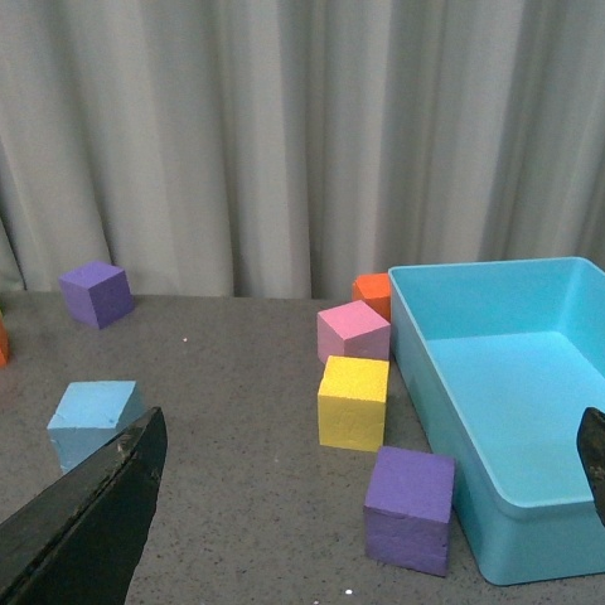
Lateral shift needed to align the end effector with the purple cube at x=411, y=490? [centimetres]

right 5.5 centimeters

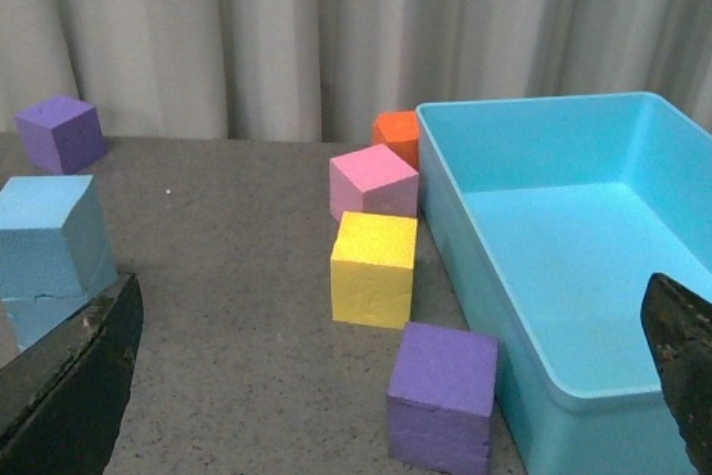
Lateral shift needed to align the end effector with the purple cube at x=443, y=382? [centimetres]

right 5.6 centimeters

